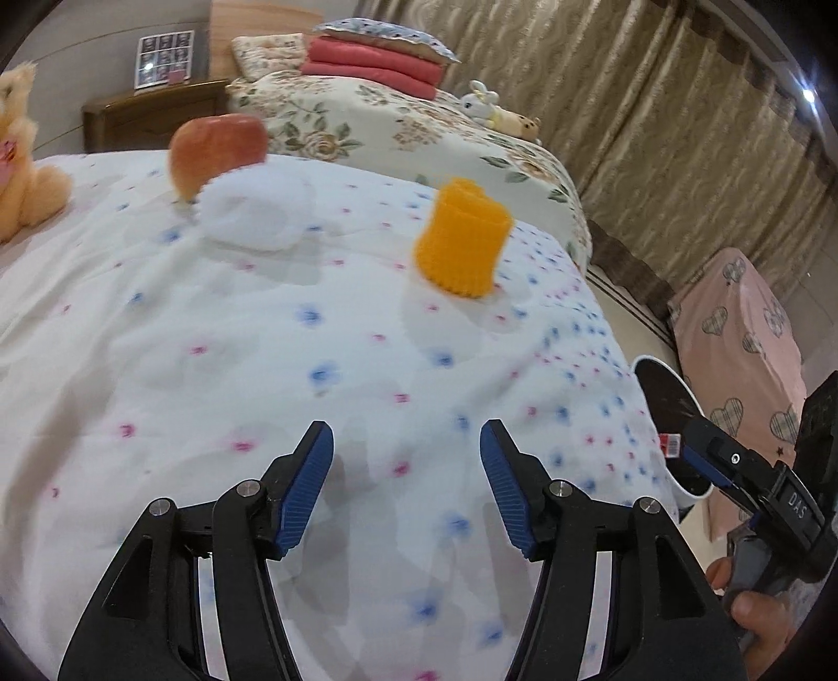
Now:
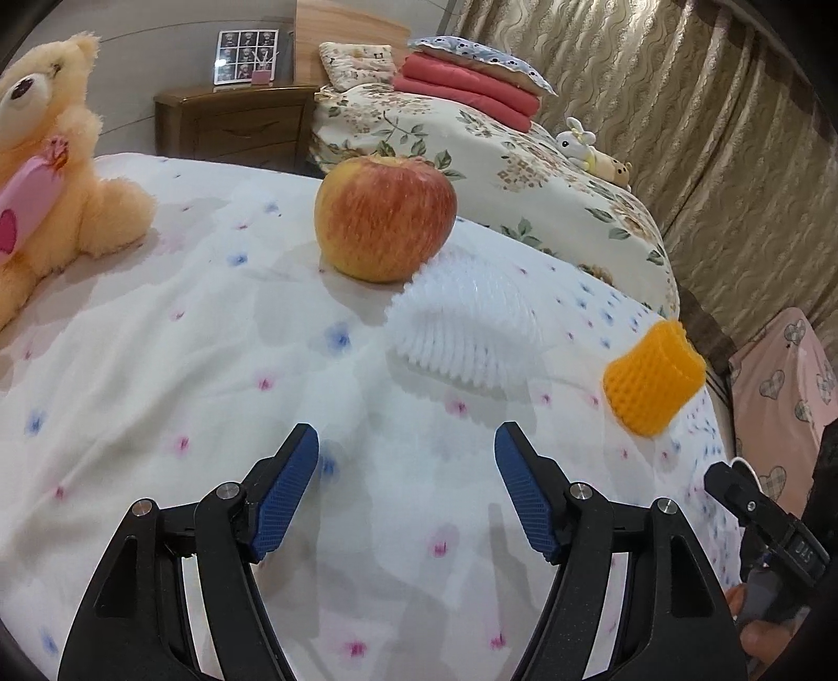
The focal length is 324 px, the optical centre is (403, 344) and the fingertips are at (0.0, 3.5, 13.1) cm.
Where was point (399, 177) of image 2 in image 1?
[214, 121]
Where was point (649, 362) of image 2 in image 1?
[435, 218]
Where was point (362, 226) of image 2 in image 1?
[187, 160]
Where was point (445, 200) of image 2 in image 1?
[247, 130]
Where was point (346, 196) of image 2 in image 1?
[178, 143]
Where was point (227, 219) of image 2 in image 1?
[122, 186]
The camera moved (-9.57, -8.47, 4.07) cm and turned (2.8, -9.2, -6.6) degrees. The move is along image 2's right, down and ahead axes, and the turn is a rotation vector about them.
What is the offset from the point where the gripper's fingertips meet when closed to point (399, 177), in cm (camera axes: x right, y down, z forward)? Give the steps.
Same point in image 1: (214, 121)
Lens distortion: too large to triangulate
Estimated depth ≈ 16.1 cm
Right of the camera ≈ -0.2 cm
Down from the camera ≈ -9.2 cm
Offset = (right, down, depth) - fingertips = (-0.2, -9.2, 16.1) - (0.0, 3.5, 13.1) = (-0.2, -12.7, 3.0) cm
Would closing now pinch that exact spot? no
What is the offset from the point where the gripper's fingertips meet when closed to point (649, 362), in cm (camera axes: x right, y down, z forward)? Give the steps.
Same point in image 1: (435, 218)
Lens distortion: too large to triangulate
Estimated depth ≈ 16.6 cm
Right of the camera ≈ 16.0 cm
Down from the camera ≈ 1.2 cm
Offset = (right, down, depth) - fingertips = (16.0, 1.2, 16.6) - (0.0, 3.5, 13.1) = (16.0, -2.3, 3.5) cm
Would closing now pinch that exact spot? no
